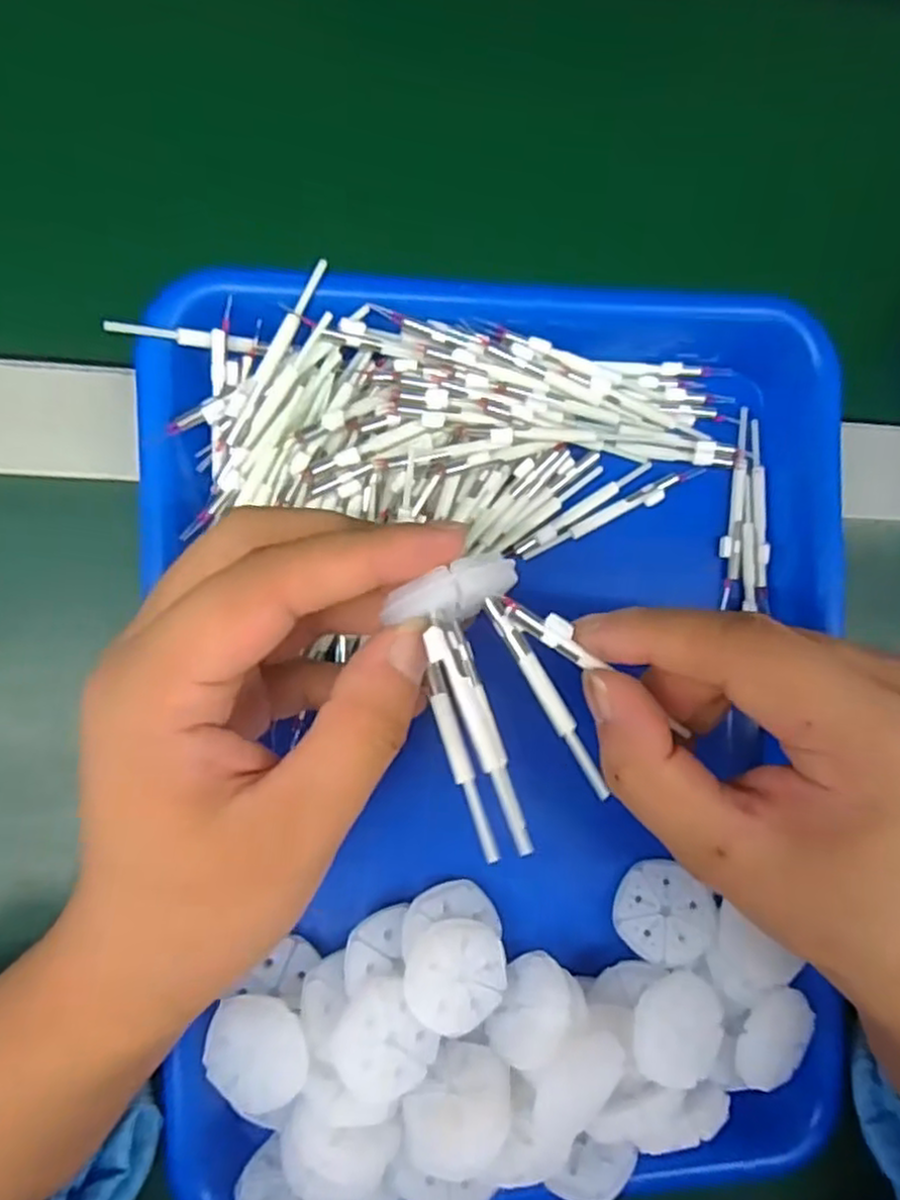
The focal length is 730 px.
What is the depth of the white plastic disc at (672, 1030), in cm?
26.1
